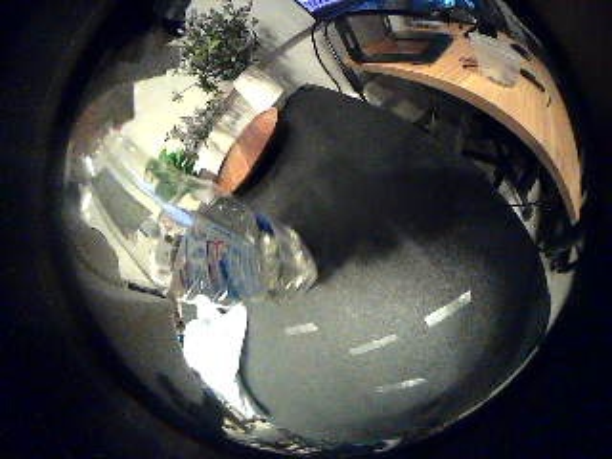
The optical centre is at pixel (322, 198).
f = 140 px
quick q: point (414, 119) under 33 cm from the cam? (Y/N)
N

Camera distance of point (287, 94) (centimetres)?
45.7

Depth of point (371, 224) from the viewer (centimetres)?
13.6

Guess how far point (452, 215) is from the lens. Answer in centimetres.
9.8

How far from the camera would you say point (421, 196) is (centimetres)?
12.0

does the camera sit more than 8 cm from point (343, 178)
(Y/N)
Y

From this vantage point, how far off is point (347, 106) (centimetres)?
23.3

